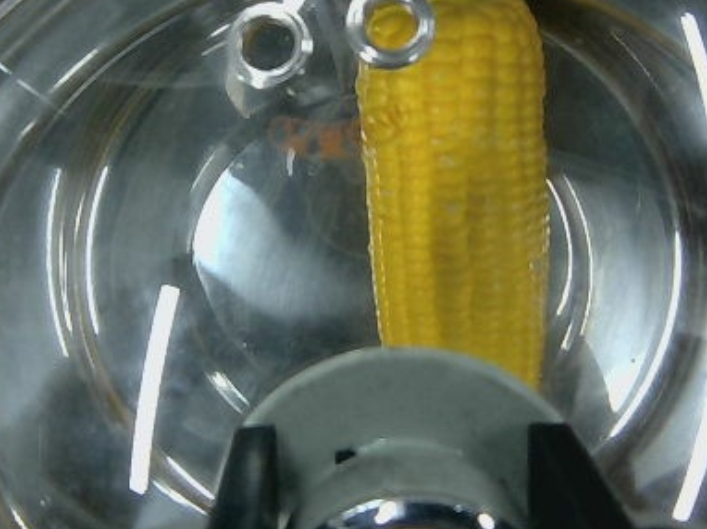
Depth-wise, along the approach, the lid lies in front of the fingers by 8.1 centimetres.
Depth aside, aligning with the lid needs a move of 7.4 centimetres left and 3.4 centimetres up.
